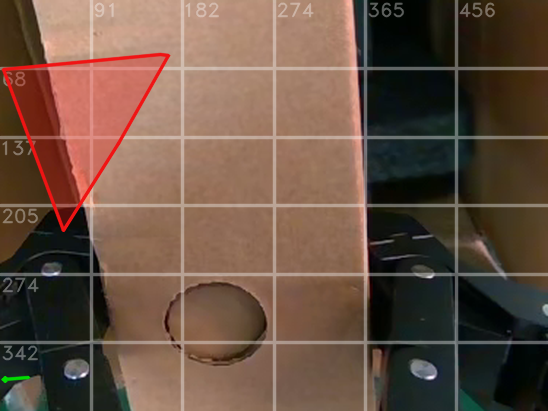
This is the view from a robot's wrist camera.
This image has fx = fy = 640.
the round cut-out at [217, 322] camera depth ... 13.6cm
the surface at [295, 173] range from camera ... 12.2cm
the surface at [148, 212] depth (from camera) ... 12.3cm
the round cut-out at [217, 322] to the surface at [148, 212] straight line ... 2.9cm
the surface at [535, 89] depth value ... 32.2cm
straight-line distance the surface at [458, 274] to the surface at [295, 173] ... 4.0cm
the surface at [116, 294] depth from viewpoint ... 13.1cm
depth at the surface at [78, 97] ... 11.2cm
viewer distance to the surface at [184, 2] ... 10.7cm
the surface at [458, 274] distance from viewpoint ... 13.5cm
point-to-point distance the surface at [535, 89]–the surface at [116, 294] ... 25.8cm
